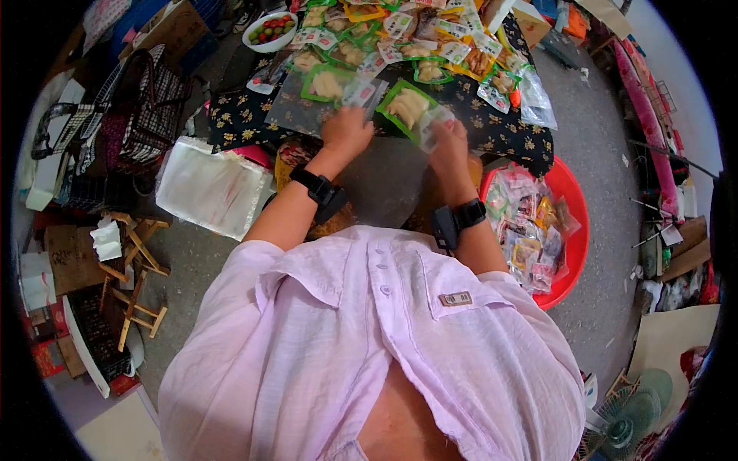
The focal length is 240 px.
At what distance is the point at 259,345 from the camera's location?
15.2cm

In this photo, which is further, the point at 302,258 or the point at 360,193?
the point at 360,193

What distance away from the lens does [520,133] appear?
1.373 ft

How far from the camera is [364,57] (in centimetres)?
38.9

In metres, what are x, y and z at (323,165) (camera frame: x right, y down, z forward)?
(-0.069, -0.096, 0.332)

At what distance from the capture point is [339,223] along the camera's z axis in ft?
1.576

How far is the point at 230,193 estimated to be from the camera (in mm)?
544

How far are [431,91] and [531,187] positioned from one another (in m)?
0.675

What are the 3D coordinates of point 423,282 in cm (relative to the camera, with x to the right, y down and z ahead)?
(5.3, 5.2, 22.9)

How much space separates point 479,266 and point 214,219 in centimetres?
61.0

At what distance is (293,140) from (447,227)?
349 millimetres

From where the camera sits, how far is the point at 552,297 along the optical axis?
744 mm

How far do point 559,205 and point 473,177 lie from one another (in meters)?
0.744

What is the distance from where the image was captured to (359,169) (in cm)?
88.5

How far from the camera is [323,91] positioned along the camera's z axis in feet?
1.280

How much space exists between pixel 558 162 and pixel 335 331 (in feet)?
3.571

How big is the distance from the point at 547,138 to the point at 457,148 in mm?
323

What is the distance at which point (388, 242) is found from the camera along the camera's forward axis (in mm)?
352

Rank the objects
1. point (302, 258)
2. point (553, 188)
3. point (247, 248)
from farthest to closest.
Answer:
point (553, 188)
point (247, 248)
point (302, 258)

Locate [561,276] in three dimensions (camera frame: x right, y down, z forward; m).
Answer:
(0.800, 0.190, 0.732)

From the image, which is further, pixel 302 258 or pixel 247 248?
pixel 247 248

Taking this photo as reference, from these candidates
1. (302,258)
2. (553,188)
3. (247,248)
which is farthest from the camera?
(553,188)
